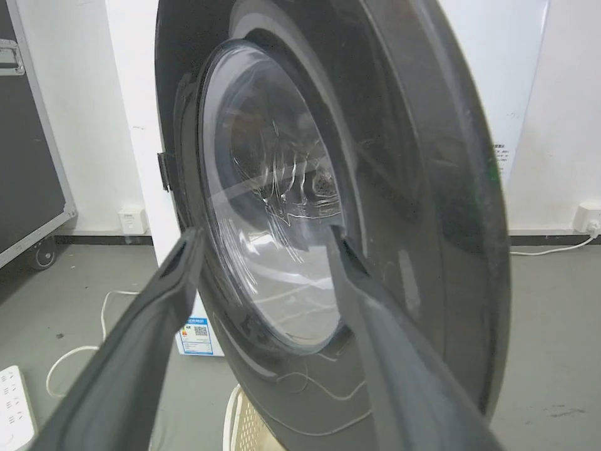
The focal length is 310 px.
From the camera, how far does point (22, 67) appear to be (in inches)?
34.02

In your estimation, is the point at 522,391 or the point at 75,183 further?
the point at 75,183

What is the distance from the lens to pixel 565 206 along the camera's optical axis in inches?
43.20

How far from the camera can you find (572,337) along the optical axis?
77.8cm

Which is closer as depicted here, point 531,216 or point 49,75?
point 49,75

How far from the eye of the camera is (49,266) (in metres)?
1.061

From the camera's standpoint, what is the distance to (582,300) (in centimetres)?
89.9

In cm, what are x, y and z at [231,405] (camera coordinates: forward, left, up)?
(44.4, 10.2, -26.4)

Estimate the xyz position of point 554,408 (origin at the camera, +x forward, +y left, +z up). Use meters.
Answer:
(0.621, -0.494, -0.356)

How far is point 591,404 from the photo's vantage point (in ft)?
2.049

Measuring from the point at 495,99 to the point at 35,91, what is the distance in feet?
4.243

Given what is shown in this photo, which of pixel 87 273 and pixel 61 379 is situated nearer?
pixel 61 379

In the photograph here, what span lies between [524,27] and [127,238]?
1303mm

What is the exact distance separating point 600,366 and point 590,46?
85.2 cm

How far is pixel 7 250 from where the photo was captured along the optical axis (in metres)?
0.833

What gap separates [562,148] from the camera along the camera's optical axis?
1008 millimetres

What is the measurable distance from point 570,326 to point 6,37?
178.5cm
